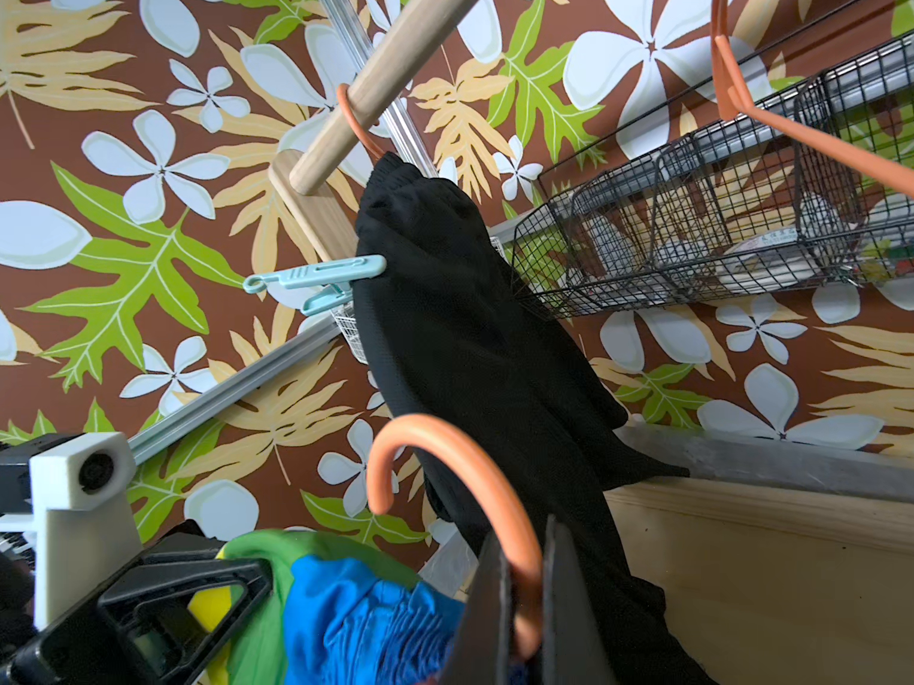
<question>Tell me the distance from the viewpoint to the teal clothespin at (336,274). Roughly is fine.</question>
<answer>Depth: 22 cm.</answer>
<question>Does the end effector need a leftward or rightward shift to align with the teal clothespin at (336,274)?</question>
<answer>Should be left.</answer>
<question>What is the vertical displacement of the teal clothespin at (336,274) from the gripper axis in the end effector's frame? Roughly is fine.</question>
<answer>Just 1 cm up.</answer>
